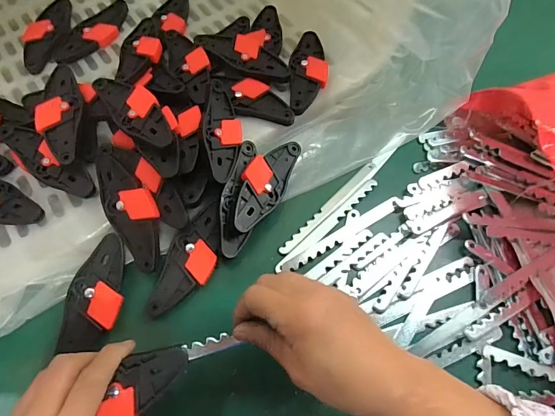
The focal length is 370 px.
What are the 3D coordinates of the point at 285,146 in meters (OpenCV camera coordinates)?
(0.008, -0.068, 0.413)

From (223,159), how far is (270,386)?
0.22m

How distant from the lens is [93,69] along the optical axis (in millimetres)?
457

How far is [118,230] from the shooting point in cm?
35.9

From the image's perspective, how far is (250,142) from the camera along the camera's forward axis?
403 millimetres

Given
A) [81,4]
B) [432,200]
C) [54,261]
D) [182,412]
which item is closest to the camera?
[182,412]

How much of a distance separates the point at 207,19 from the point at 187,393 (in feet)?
1.49

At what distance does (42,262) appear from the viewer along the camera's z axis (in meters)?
0.35

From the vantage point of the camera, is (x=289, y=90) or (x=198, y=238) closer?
(x=198, y=238)

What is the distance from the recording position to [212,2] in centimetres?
51.2

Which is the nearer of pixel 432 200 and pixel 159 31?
pixel 432 200

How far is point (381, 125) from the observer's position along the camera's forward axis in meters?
0.45

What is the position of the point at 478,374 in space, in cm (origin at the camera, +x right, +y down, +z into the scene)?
(17.9, 14.9, 34.2)

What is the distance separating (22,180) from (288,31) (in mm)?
370

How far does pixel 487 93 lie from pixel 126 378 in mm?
434

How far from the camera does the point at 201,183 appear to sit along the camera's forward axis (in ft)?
1.23

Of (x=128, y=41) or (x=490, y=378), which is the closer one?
(x=490, y=378)

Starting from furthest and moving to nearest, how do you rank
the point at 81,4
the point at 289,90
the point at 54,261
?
the point at 81,4, the point at 289,90, the point at 54,261

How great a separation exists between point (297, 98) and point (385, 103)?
0.11m

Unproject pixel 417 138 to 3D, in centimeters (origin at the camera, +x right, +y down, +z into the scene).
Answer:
(16.3, -8.1, 44.2)

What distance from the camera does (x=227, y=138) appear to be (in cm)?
39.5

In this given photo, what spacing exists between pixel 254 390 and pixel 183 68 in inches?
13.75

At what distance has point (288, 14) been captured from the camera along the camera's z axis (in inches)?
19.72
